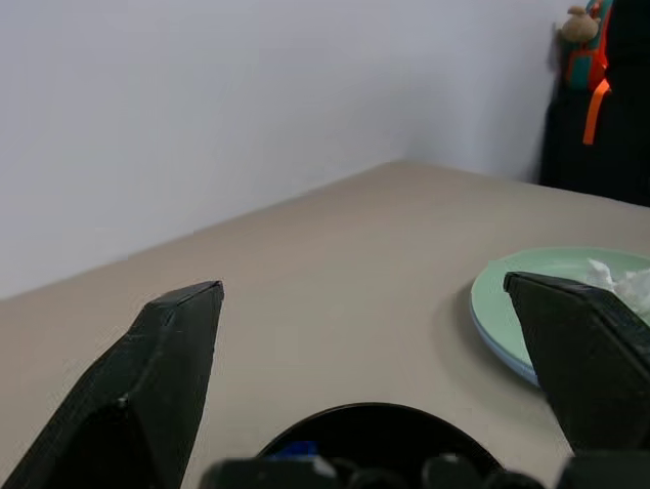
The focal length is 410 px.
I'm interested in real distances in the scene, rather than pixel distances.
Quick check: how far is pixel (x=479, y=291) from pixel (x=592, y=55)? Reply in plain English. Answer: The distance of pixel (x=479, y=291) from pixel (x=592, y=55) is about 84.5 centimetres.
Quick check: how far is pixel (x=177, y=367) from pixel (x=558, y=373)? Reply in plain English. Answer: The distance of pixel (x=177, y=367) from pixel (x=558, y=373) is about 7.4 centimetres.
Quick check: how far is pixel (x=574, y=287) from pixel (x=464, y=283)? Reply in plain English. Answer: The distance of pixel (x=574, y=287) from pixel (x=464, y=283) is about 32.9 centimetres.
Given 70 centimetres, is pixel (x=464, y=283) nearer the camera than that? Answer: Yes
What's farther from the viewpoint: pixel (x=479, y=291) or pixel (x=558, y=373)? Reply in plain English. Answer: Ranking pixel (x=479, y=291) and pixel (x=558, y=373) by depth, the farther comes out as pixel (x=479, y=291).
